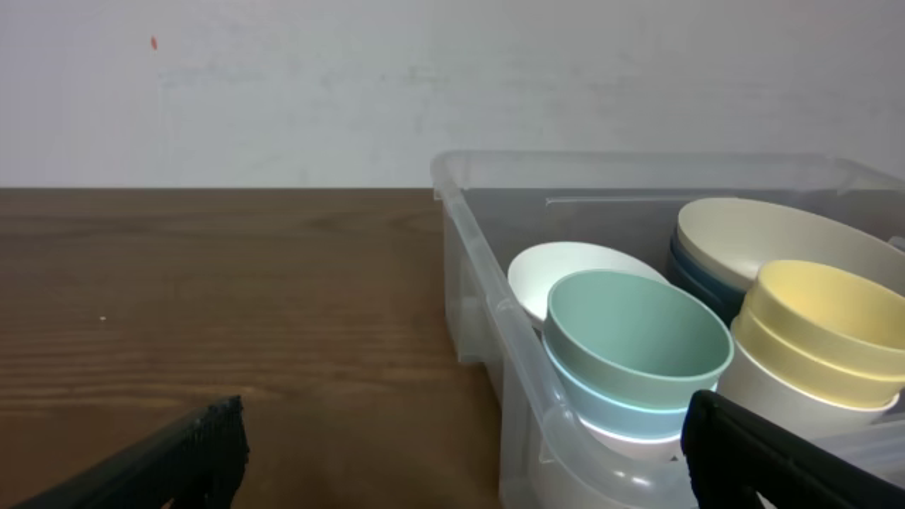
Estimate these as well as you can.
how far sideways is the yellow cup located at [827, 310] from the tool tip
right 208 mm
Is the teal cup located at [637, 338] on the left or right of the gripper as seen in the photo?
right
Along the approach vector, what's the offset from the TCP to the yellow cup located at [827, 310]?
144 mm
By how much should the gripper move forward to bring its tips level with the teal cup located at [637, 338]?
118 mm
